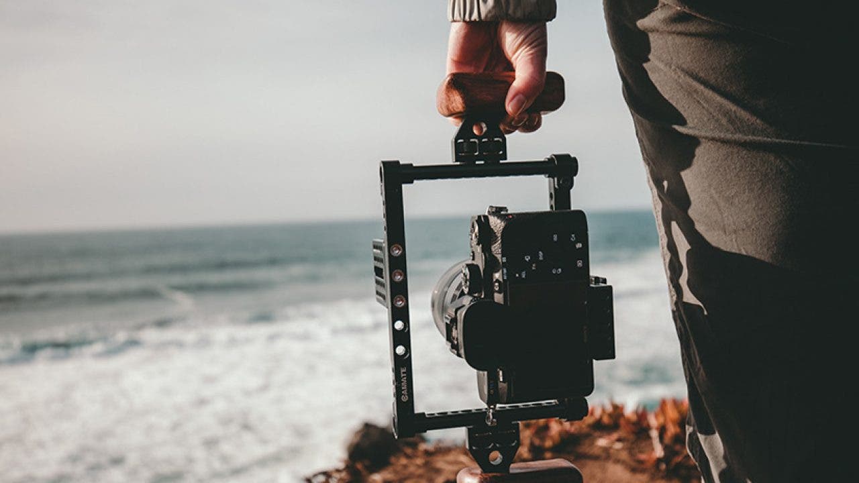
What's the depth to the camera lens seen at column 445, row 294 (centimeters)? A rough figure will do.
That's 81 cm.
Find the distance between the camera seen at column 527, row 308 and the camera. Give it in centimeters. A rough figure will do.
It's about 75 cm away.
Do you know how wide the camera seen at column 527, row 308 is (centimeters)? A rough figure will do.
Around 12 cm, I'd say.
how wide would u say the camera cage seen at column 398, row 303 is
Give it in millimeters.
Maybe 137 mm.
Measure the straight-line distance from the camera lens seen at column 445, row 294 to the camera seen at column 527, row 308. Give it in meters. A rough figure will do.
I'd say 0.08 m.
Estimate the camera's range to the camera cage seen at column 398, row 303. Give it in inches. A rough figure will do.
Around 30 in.
